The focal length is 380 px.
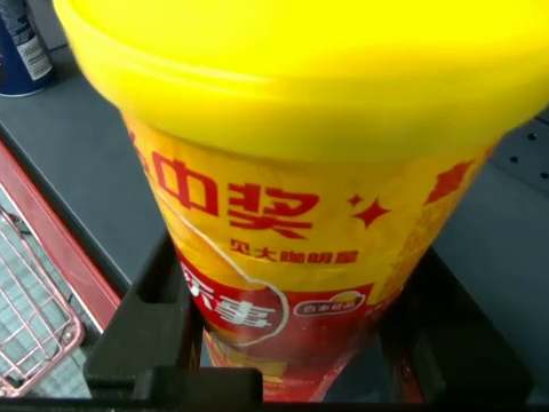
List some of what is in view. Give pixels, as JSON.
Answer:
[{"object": "can", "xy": [288, 206]}]

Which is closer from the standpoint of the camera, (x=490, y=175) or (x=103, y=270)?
(x=103, y=270)

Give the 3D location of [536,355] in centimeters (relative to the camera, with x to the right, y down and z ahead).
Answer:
(15.7, 8.9, 23.2)

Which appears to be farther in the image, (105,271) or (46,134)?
(46,134)

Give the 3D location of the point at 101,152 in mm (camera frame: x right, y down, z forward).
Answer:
(-145, -44, 306)

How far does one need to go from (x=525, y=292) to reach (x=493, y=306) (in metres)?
0.03

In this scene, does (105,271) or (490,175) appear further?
(490,175)

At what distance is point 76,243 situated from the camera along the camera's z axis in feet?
0.84

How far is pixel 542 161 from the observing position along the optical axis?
30.2 cm

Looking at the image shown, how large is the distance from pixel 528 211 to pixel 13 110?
0.45m

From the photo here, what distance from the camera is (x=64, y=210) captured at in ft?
0.90

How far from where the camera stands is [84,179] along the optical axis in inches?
11.29

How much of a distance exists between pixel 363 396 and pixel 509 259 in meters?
0.15

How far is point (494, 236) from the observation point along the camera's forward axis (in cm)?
28.4

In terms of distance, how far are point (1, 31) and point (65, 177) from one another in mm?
139

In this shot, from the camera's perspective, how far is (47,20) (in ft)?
1.44

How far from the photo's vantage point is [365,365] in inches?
8.58

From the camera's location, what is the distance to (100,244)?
0.826 ft
